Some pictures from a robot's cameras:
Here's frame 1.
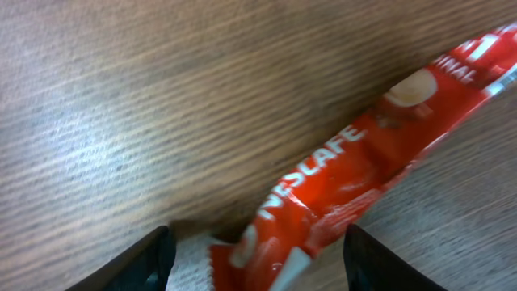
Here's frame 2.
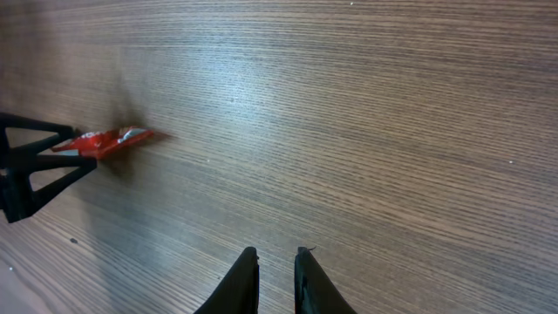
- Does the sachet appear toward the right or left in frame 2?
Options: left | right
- left
